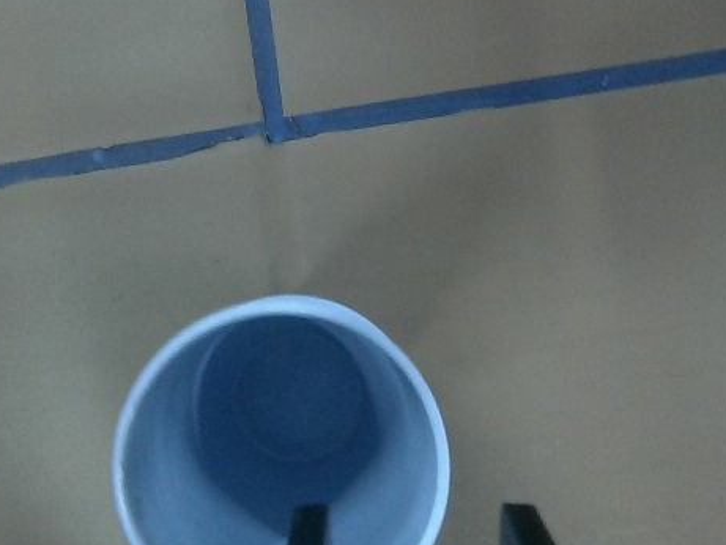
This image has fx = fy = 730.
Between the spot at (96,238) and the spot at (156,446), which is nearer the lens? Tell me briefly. Going with the spot at (156,446).
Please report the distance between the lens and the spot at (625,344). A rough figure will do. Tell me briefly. Its depth is about 318 mm.
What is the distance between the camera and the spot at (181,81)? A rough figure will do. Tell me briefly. Its depth is about 317 mm.
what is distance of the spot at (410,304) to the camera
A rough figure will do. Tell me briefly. Around 320 mm.
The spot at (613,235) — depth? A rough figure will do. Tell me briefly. The spot at (613,235) sits about 315 mm away.
